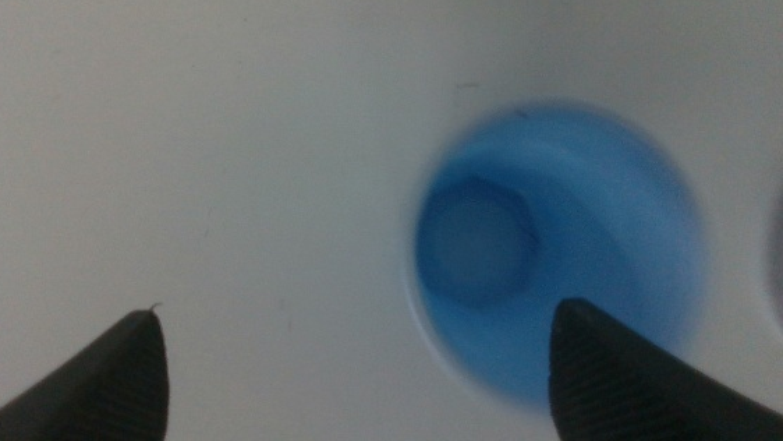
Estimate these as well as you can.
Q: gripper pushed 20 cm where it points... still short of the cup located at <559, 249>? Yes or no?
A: No.
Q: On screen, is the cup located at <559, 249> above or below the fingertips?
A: Above.
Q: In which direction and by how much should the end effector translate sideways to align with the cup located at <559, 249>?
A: Right: 7 cm.
